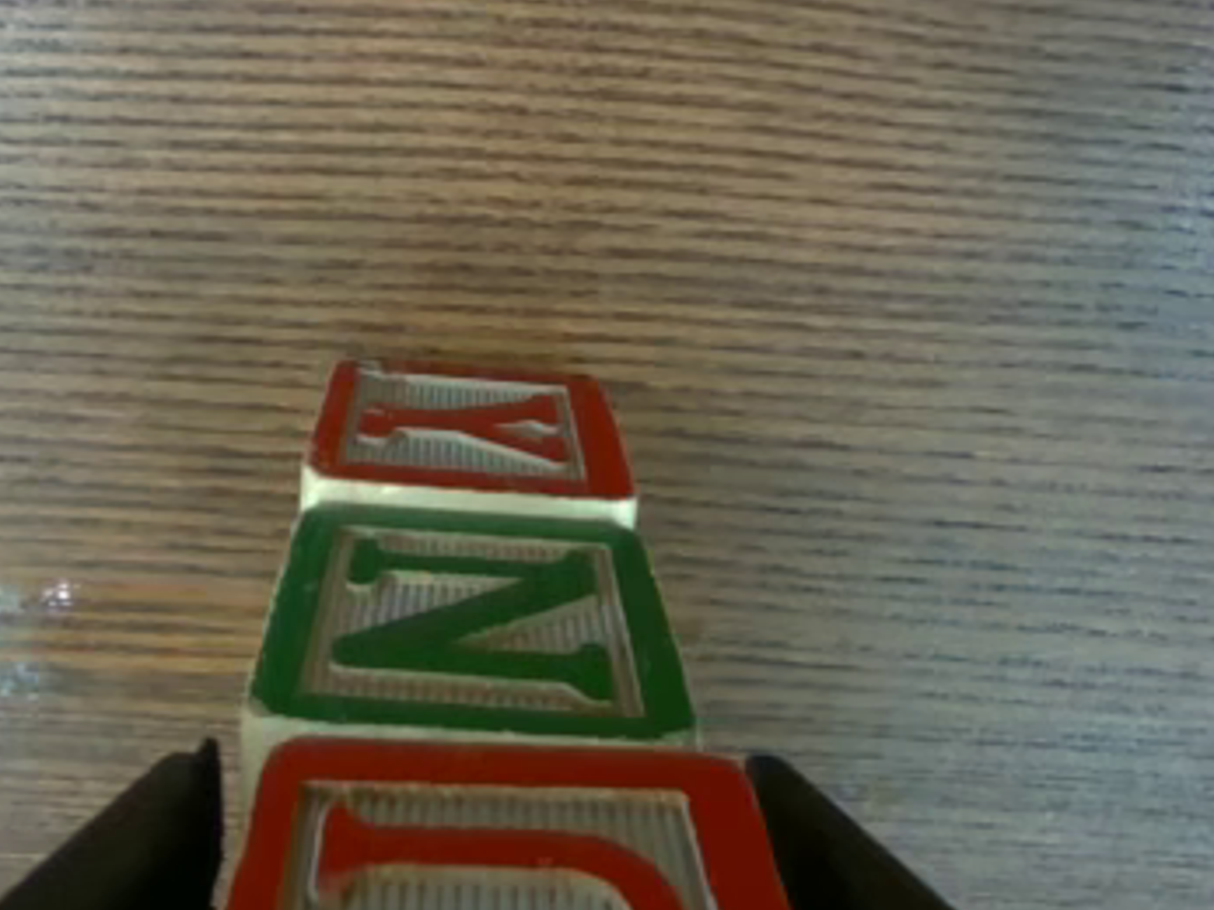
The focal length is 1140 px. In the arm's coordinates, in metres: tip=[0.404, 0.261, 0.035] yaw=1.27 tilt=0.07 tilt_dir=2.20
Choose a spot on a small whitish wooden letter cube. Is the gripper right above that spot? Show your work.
Small whitish wooden letter cube: pixel (467, 624)
Where the gripper would land: (461, 545)
Gap right in the image ≈ -0.001 m
Gap up in the image ≈ 0.021 m (as if seen from straight overhead; perspective puts the point's pixel below the landing spot)
Image right, in the arm's axes = (cos(yaw), sin(yaw)) = (cos(1.27), sin(1.27)) = (0.296, 0.955)
Image up, in the arm's axes = (-sin(yaw), cos(yaw)) = (-0.955, 0.296)
Move = gap right × image right + gap up × image up = -0.001 × (0.296, 0.955) + 0.021 × (-0.955, 0.296) = (-0.020, 0.005) m
Target = tip + move = (0.404, 0.261) + (-0.020, 0.005) = (0.384, 0.266) m
Distance to move = √((-0.020)² + 0.005²) = 0.021 m
Lined up (within 0.02 m)? 0.021 ≥ 0.02, so no
